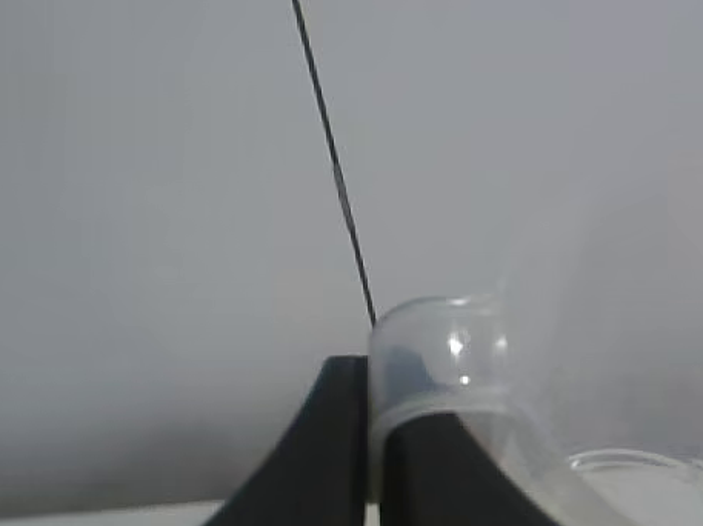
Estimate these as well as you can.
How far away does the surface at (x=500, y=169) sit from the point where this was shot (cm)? 47.4 centimetres
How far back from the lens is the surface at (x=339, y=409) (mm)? 100 millimetres
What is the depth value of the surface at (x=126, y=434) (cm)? 60.6 centimetres
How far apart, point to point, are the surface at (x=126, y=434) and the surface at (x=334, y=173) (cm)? 26.9 centimetres
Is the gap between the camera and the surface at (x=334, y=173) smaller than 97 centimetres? yes
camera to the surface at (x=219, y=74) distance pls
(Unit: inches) 18.1 inches
